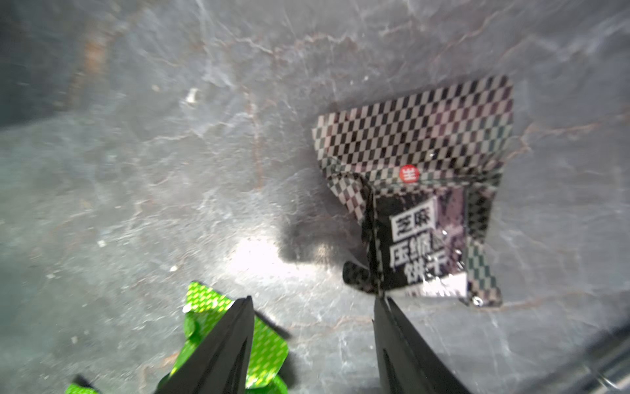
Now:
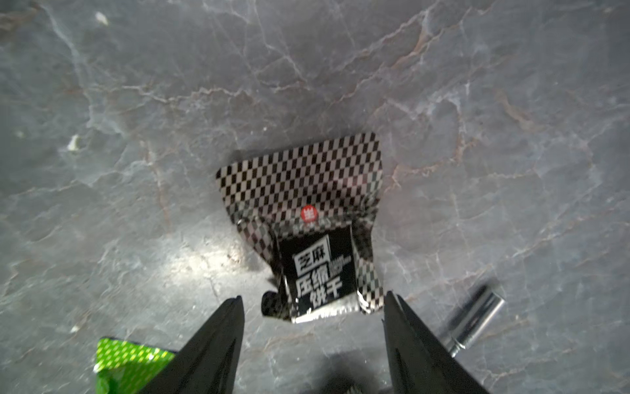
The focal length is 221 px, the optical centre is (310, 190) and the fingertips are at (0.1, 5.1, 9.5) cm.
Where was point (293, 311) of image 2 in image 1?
[382, 282]
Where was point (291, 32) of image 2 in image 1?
out of view
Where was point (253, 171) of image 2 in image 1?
[349, 123]
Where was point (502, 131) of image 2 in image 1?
out of view
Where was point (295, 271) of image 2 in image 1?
[390, 235]
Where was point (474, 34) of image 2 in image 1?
out of view
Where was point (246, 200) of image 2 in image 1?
[339, 155]
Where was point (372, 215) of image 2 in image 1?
[493, 180]
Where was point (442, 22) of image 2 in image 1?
out of view
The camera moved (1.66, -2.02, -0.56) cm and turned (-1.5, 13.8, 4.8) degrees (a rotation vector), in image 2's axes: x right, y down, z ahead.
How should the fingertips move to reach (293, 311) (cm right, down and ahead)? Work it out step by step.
In image 1: (382, 282)
Lens distortion: small
Without the rotation = (382, 282) rotated by (1.5, -13.8, -4.8) degrees = (333, 267)
Parallax in y = 267 − 311 = -44 px
Pixels from centre = 267 − 190 = 77 px
Depth = (focal length × move down − pixels from centre × move ahead) / parallax = (221 × (-2.02) − 77 × (-0.56)) / (-44) = (-446.42 − (-43.12)) / (-44) = -403.3 / (-44) = 9.2 cm
Right of the camera ≈ -0.7 cm
Down from the camera ≈ 4.7 cm
Offset = (right, down, depth) − fingertips = (-0.7, 4.7, 9.2) − (0.1, 5.1, 9.5) = (-0.8, -0.4, -0.3) cm
Would closing now pinch that exact spot? yes
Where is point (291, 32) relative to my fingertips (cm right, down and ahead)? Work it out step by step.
In image 1: out of view, so can't triangulate
Estimated depth ≈ 8.5 cm
Right of the camera ≈ -0.7 cm
Down from the camera ≈ -5.7 cm
Offset = (right, down, depth) − fingertips = (-0.7, -5.7, 8.5) − (0.1, 5.1, 9.5) = (-0.8, -10.8, -1.0) cm
Would closing now pinch that exact spot? no
